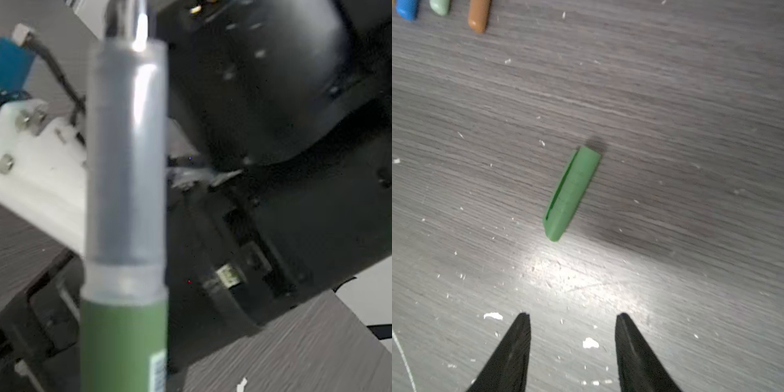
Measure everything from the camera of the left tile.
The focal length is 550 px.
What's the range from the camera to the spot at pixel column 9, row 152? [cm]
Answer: 19.1 centimeters
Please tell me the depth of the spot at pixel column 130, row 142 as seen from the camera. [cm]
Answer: 6.4 centimeters
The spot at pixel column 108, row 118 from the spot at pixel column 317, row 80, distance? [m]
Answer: 0.095 meters
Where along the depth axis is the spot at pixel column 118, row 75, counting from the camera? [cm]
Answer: 6.4 centimeters
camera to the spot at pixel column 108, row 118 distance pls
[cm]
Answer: 6.4 centimeters
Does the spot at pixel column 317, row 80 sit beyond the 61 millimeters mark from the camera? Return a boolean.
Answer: true
